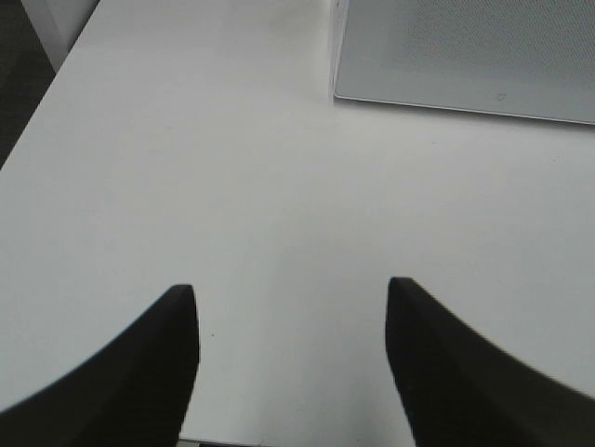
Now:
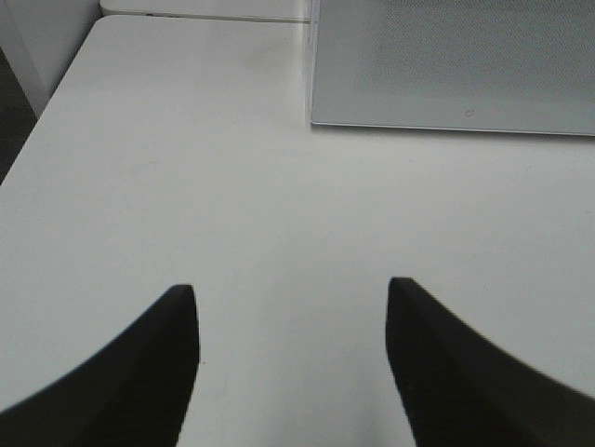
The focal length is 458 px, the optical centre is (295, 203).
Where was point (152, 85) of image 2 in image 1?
[171, 44]
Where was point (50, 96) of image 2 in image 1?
[68, 49]
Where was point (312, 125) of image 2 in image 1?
[335, 98]
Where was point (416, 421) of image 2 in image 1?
on the gripper
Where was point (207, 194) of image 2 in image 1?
[223, 164]
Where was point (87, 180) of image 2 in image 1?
[103, 141]
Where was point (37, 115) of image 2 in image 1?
[54, 69]
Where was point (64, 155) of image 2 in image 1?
[80, 114]
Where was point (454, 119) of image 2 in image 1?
[483, 103]
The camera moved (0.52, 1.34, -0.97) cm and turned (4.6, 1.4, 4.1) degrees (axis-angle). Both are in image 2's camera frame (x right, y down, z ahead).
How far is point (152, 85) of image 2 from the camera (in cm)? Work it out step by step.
In image 1: (171, 44)
Lens distortion: small
Corrected for the turn = (171, 44) rotated by (-4.6, -1.4, -4.1) degrees = (152, 93)
Shift in y = 93 - 85 = 8 px, too small to triangulate
Estimated depth: about 59.3 cm
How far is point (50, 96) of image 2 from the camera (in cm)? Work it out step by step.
In image 1: (68, 49)
Lens distortion: small
Corrected for the turn = (68, 49) rotated by (-4.6, -1.4, -4.1) degrees = (50, 104)
Shift in y = 104 - 96 = 8 px, too small to triangulate
Estimated depth: about 58.7 cm
